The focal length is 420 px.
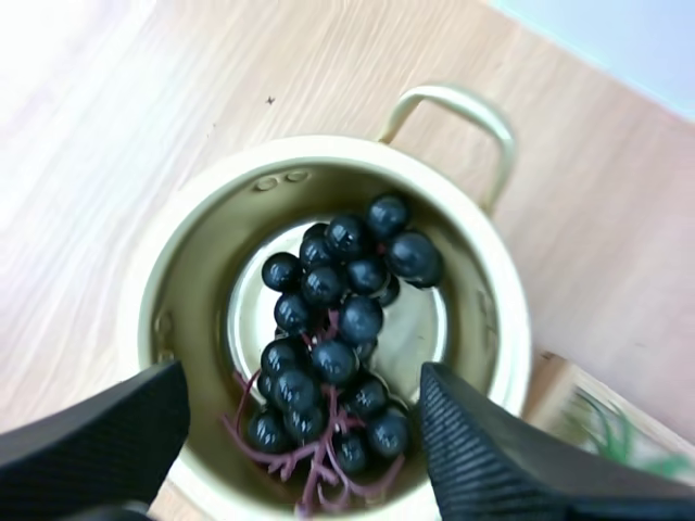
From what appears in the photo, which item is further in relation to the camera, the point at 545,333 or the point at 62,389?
the point at 62,389

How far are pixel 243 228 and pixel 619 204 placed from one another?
0.202 m

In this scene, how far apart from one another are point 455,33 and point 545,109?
0.223ft

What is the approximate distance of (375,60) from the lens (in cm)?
24.7

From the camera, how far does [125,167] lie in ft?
0.847

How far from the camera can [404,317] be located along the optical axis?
0.763ft

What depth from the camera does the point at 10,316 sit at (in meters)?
0.259

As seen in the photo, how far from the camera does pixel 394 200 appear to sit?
0.576ft

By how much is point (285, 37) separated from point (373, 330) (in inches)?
7.34

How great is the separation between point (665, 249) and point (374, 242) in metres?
0.163

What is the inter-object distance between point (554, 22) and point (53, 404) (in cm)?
36.7

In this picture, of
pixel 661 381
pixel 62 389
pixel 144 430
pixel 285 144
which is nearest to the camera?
pixel 144 430

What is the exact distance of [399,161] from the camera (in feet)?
0.542

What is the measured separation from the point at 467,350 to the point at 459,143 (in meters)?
0.116

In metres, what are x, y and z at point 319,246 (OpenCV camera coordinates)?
(-0.014, -0.008, 0.194)

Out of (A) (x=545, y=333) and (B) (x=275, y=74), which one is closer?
(A) (x=545, y=333)

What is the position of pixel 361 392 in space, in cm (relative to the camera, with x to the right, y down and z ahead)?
(0.5, 6.0, 19.7)

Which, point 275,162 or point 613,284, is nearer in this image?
point 275,162

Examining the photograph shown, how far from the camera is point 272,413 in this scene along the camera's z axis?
197mm

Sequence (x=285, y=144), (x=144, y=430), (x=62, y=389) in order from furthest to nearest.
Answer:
(x=62, y=389) → (x=285, y=144) → (x=144, y=430)

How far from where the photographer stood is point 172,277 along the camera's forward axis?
184mm

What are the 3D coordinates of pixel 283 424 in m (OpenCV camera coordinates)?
(-0.031, 0.074, 0.194)

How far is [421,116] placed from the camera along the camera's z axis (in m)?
0.242
